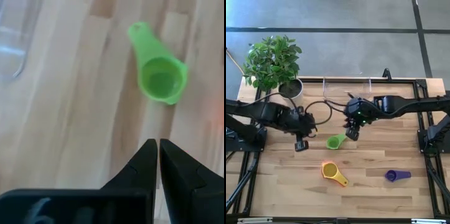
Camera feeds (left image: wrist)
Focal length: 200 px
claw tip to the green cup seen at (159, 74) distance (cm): 21.7
